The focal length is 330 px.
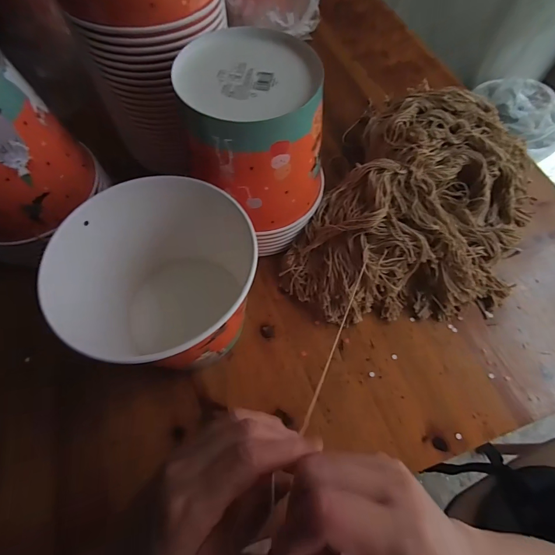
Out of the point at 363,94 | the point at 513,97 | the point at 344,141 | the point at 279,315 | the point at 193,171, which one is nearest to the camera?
the point at 193,171

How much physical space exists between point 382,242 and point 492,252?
0.142m

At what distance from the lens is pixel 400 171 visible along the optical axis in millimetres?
389

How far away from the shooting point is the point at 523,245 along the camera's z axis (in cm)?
43.0

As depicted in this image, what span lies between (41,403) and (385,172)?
1.477 ft

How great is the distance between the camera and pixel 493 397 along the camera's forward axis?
13.48 inches

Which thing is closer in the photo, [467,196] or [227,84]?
[227,84]

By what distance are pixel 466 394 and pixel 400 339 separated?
84 millimetres

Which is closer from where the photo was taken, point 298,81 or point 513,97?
point 298,81

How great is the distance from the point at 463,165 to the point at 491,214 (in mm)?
82

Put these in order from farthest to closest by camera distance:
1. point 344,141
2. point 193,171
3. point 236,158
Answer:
point 344,141, point 193,171, point 236,158

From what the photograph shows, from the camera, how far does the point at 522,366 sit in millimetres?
358

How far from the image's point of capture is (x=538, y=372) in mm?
354

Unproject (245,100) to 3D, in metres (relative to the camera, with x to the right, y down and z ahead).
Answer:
(-0.027, -0.150, 0.279)

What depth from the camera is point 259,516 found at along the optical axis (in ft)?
0.553

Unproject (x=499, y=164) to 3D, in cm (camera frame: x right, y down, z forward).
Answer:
(28.9, -14.7, 43.0)

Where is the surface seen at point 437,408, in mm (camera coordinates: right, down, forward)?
(164, 134, 339)

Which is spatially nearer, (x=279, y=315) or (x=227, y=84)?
(x=227, y=84)

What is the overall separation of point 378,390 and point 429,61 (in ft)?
1.898

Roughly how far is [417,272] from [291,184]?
0.176 meters

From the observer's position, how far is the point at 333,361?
363 millimetres

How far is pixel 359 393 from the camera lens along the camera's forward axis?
348 mm

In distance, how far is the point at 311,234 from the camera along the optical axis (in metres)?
0.387
